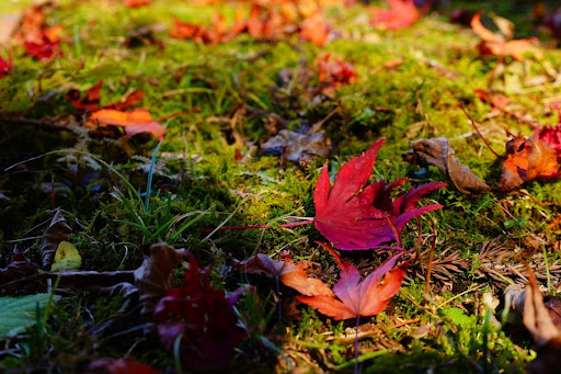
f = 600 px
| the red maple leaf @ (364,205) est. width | 5.9 cm |
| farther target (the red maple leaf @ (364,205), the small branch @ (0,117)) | The small branch |
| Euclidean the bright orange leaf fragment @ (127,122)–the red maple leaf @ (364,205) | 15.2 cm |
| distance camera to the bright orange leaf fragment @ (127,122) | 35.4 cm |
